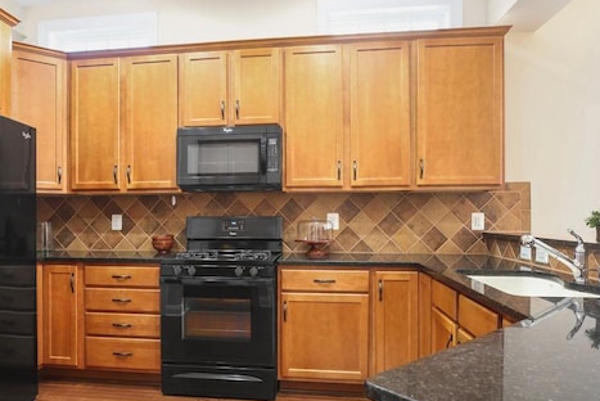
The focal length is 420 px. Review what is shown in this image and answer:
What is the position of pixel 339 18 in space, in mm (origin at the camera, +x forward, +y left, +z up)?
(3368, -294, 1401)

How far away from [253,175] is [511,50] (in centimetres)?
209

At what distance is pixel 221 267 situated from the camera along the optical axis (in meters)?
2.69

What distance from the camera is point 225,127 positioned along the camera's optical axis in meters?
2.93

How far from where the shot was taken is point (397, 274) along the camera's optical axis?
9.04 feet

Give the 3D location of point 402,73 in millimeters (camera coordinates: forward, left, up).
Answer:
(2999, -687, 858)

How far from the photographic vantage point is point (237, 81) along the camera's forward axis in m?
3.00

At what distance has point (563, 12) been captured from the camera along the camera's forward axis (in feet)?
10.7

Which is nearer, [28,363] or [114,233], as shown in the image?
[28,363]

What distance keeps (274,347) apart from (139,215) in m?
1.55

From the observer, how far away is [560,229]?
323 centimetres

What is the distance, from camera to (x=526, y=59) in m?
3.27

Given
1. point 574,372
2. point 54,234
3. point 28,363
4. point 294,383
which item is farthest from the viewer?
point 54,234

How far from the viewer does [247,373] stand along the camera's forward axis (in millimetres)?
2664

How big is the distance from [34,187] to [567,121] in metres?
3.63

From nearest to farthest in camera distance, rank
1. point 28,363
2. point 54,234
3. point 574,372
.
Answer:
point 574,372, point 28,363, point 54,234

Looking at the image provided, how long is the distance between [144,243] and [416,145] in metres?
2.20

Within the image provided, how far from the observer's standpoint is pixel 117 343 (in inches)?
108

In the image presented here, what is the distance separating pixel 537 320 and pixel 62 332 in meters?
2.84

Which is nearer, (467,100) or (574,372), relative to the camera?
(574,372)

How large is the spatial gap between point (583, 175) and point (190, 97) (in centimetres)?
286

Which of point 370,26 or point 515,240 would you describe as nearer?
point 515,240

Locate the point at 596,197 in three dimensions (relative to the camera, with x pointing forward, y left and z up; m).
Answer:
(3.23, -2.08, 0.02)
